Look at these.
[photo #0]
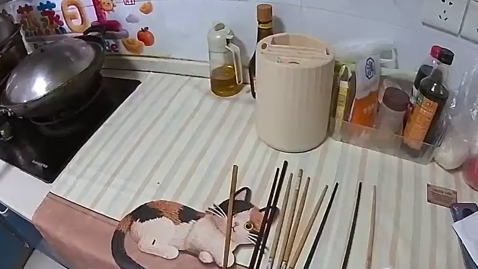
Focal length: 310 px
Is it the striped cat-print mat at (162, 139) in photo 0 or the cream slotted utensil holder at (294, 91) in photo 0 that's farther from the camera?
striped cat-print mat
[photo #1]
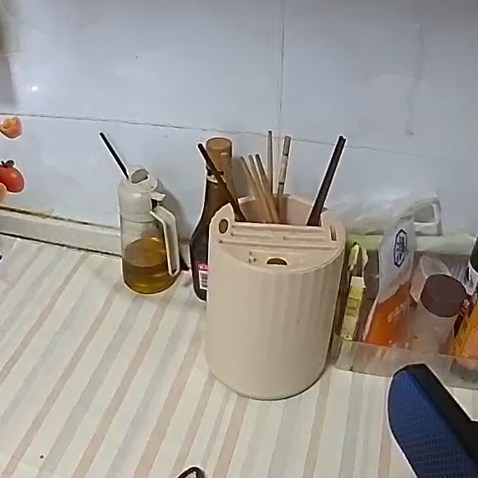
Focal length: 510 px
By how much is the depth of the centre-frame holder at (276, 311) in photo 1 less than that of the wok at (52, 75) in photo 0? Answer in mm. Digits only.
132
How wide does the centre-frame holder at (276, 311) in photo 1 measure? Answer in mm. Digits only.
137
